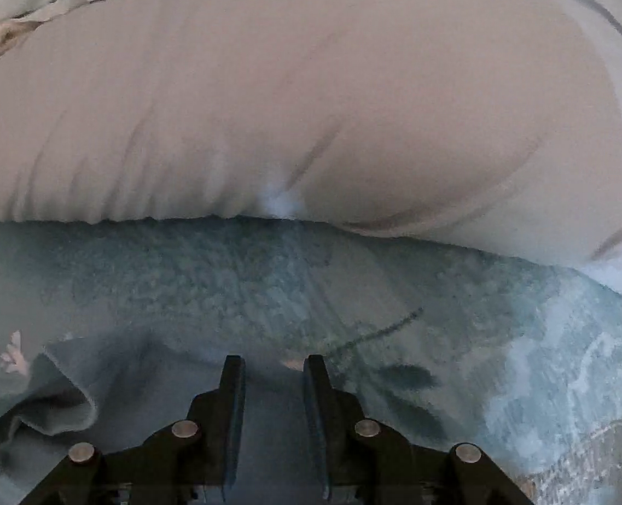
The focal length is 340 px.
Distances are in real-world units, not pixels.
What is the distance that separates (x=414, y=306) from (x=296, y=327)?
54 mm

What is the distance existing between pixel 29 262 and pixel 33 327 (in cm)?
4.4

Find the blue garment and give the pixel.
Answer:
(42, 406)

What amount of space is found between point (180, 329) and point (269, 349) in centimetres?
4.3

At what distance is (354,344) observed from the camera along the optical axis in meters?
0.14

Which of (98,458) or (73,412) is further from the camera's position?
(73,412)

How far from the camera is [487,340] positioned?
0.446 ft

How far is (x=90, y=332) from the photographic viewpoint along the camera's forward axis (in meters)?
0.14

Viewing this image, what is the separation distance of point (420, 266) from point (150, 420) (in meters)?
0.14

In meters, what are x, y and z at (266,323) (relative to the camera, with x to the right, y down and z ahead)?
(-0.017, 0.028, 0.133)

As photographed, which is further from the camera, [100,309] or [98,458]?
[100,309]

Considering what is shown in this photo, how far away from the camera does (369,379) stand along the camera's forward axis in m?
0.13

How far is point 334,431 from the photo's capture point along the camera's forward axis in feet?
0.25

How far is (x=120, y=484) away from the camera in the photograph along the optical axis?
49 millimetres

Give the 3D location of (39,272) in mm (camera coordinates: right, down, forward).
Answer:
(-156, 9, 150)

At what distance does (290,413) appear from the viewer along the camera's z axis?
12.4 centimetres

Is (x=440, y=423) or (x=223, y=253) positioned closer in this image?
(x=440, y=423)

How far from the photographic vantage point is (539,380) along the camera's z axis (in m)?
0.13
